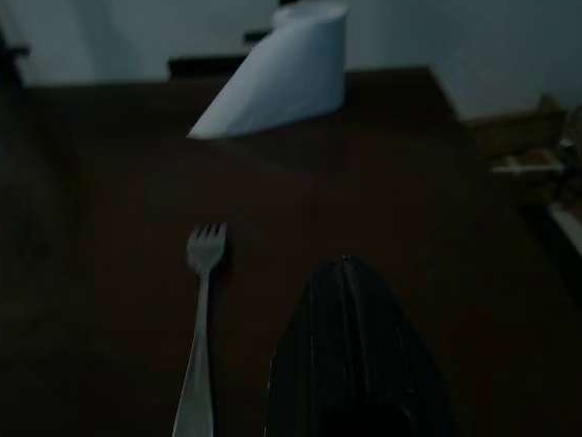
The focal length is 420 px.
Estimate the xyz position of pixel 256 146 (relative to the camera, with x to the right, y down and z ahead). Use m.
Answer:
(-0.030, -0.062, 0.373)

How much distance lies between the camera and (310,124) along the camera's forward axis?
40.4 cm

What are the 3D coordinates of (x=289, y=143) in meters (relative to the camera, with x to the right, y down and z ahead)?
(-0.001, -0.065, 0.374)

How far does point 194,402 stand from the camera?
180 mm

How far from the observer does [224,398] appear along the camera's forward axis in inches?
7.12

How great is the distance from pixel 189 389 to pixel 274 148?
22.8 centimetres

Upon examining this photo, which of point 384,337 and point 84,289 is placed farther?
point 84,289

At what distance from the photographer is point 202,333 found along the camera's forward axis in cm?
20.8

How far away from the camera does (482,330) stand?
0.670ft

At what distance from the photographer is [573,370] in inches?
7.25

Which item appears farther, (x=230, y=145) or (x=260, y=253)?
(x=230, y=145)

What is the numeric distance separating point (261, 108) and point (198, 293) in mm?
212

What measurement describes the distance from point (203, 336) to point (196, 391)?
0.095 feet

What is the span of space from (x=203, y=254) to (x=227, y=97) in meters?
0.183

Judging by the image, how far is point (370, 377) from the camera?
6.7cm

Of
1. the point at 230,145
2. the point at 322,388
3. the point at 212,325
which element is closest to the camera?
the point at 322,388

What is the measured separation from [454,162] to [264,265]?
7.12 inches

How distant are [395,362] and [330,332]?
1.2 centimetres

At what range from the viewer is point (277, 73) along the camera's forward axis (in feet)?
1.235

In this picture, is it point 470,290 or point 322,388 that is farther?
point 470,290

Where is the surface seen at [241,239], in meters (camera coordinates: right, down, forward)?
(-0.031, 0.013, 0.268)

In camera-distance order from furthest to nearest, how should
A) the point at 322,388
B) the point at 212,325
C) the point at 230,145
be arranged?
the point at 230,145, the point at 212,325, the point at 322,388

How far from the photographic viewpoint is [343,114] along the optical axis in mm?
419
